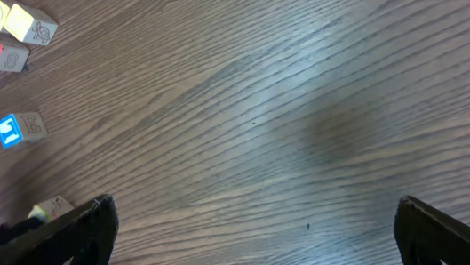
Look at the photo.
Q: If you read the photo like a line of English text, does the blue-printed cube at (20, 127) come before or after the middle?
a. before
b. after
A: a.
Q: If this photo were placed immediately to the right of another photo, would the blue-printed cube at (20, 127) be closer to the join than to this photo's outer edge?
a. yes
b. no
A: a.
